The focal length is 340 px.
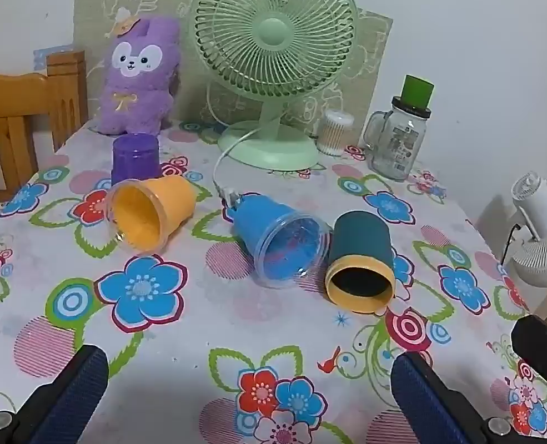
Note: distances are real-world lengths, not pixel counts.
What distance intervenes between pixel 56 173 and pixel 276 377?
409 mm

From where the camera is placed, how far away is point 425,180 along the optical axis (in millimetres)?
635

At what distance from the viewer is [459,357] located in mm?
291

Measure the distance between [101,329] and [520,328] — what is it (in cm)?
28.6

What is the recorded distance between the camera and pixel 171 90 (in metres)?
0.606

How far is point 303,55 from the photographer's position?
40.0 cm

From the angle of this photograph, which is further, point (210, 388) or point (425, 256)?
point (425, 256)

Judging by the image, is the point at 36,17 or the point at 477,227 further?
the point at 477,227

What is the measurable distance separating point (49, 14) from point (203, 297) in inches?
24.67

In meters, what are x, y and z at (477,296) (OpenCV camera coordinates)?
(0.265, 0.089, 0.377)

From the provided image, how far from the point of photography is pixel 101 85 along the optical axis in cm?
57.4

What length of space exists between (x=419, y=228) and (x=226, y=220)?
0.283m

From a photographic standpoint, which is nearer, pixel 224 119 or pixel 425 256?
pixel 425 256

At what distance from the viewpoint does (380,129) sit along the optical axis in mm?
581

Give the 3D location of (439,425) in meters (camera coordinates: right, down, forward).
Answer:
(0.047, 0.054, 0.074)

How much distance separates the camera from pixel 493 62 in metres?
0.602

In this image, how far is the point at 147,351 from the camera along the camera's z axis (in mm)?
242

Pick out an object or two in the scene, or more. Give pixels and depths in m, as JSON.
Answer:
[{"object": "purple cup", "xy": [135, 157], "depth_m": 0.347}, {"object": "table", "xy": [155, 418], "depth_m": 0.198}]
